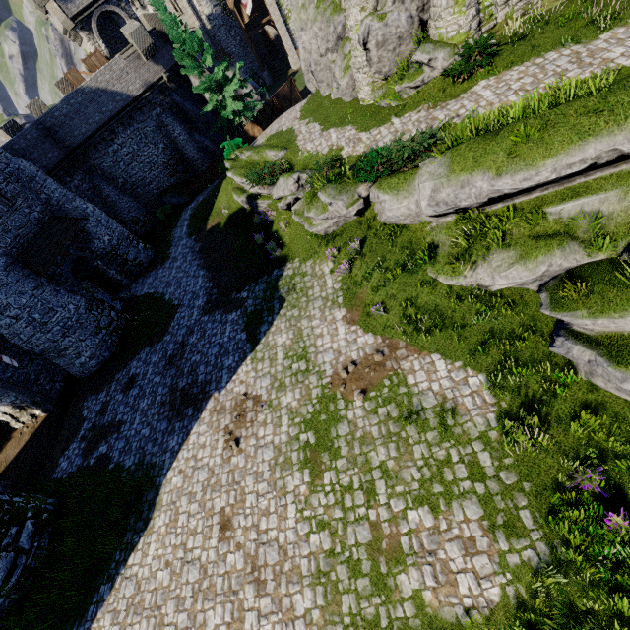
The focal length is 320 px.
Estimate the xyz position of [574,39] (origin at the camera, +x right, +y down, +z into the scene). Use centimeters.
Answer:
(895, -950, 1088)

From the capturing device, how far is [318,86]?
70.9ft

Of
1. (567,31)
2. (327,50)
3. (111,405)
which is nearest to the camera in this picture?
(567,31)

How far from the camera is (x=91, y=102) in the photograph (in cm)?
2503

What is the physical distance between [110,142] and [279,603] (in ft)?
111

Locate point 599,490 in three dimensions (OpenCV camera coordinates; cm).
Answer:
(580, 358, 641)

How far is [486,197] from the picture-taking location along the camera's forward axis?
9.44m

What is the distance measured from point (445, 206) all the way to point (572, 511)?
28.2ft

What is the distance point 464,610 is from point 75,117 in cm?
3602

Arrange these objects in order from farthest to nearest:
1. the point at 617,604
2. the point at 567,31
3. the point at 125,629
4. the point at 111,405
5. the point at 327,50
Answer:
the point at 327,50 → the point at 111,405 → the point at 567,31 → the point at 125,629 → the point at 617,604

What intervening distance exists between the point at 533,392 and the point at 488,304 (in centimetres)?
297

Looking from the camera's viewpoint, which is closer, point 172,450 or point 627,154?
point 627,154

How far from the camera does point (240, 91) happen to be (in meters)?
30.8

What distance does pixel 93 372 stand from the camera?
19.9 metres

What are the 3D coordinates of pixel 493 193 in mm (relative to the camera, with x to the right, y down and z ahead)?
(5207, -3543, 9180)

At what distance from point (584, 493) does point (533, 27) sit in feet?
54.8

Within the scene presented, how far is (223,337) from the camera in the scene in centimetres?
1528

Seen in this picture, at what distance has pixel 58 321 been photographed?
58.9ft

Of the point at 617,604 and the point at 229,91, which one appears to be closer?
the point at 617,604

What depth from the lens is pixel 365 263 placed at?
43.1ft

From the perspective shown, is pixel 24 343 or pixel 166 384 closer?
pixel 166 384

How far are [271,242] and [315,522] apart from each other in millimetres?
13859

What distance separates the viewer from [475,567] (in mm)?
6820
